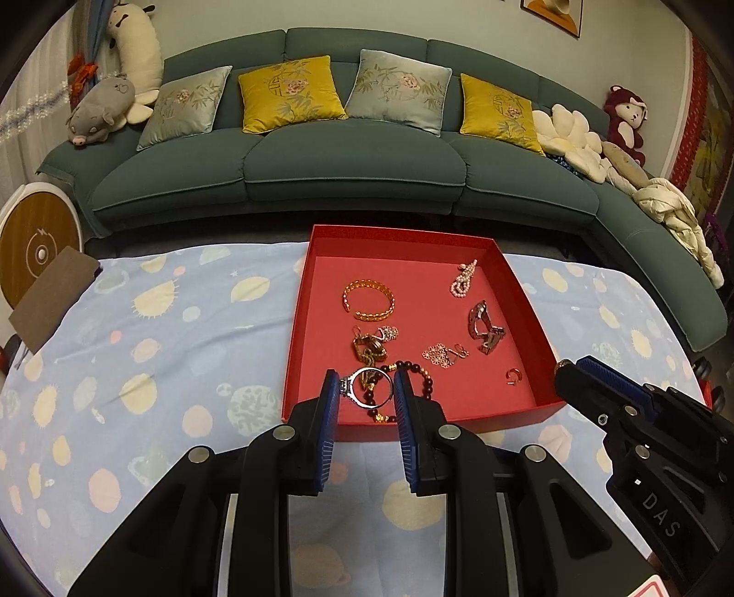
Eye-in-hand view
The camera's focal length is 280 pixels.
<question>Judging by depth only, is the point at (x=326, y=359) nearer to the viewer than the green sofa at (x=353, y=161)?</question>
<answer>Yes</answer>
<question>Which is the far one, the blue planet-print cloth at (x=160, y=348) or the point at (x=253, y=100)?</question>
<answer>The point at (x=253, y=100)</answer>
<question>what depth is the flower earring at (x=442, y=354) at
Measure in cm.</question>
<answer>Approximately 28 cm</answer>
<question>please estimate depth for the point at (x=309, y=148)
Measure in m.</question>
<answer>Approximately 0.76 m</answer>
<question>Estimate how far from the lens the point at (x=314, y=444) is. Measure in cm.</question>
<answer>Approximately 7 cm</answer>
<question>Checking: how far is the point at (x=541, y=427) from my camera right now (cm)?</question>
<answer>Approximately 23 cm</answer>
